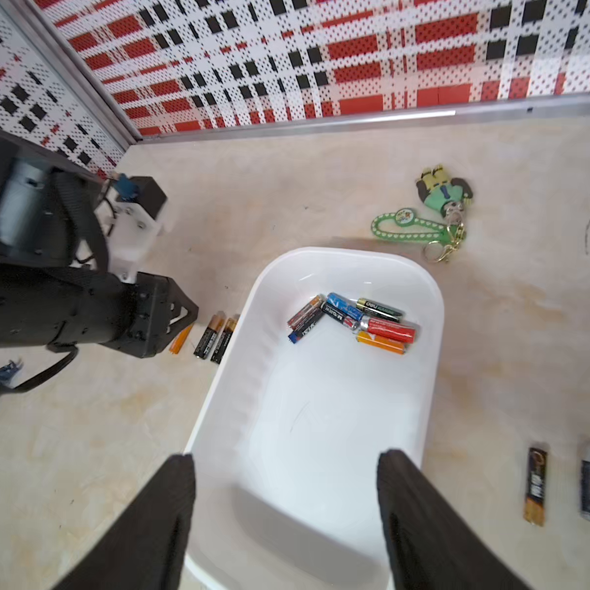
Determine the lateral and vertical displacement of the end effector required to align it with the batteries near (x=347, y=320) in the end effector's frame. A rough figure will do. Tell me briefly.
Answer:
It's 62 millimeters to the right and 81 millimeters down.
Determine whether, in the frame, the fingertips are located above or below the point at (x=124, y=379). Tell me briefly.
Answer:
In the frame, the fingertips are below the point at (x=124, y=379).
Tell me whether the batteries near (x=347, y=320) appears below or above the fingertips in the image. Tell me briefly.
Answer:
In the image, the batteries near (x=347, y=320) is above the fingertips.
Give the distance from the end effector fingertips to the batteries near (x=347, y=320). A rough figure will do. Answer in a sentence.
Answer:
The distance separating the batteries near (x=347, y=320) from the fingertips is 239 millimeters.
